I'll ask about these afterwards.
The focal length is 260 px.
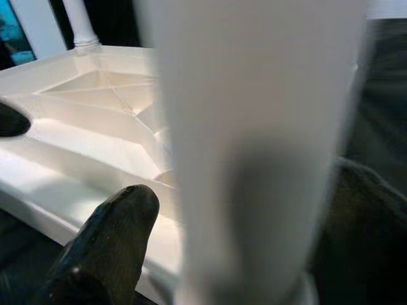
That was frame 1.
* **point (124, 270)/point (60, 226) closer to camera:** Point (124, 270)
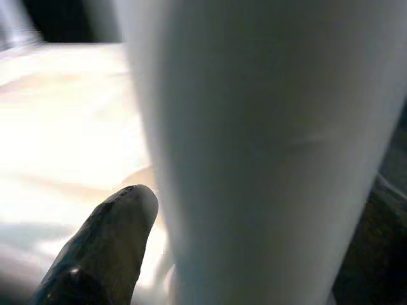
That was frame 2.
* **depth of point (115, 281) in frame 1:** 2.6 inches
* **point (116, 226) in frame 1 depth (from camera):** 2.8 inches
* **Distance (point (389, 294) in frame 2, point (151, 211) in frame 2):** 2.9 inches
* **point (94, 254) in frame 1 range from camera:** 2.4 inches
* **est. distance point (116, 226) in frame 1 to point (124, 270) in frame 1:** 0.5 inches
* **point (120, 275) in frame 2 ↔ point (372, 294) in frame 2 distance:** 2.7 inches
